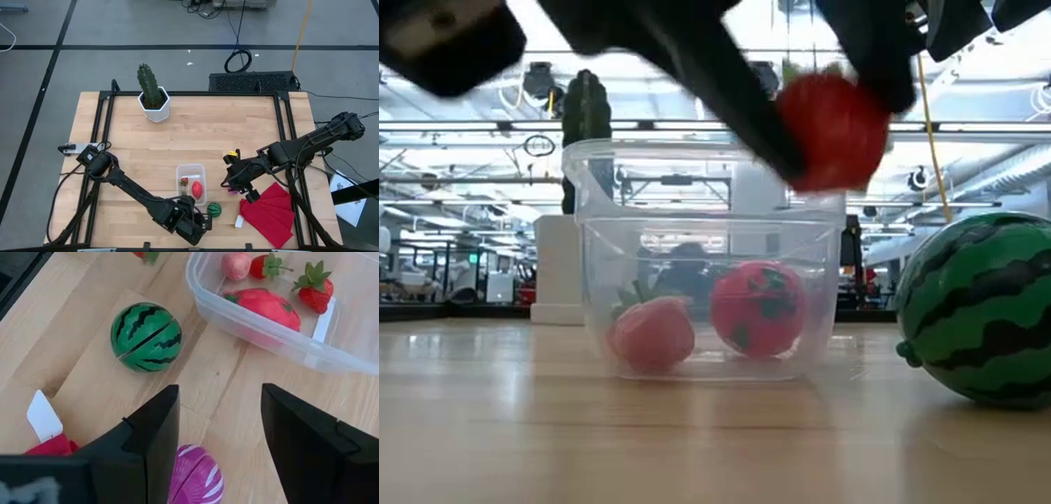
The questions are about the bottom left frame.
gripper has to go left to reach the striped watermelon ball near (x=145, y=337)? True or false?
true
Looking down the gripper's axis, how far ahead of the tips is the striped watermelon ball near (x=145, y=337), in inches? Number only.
4.6
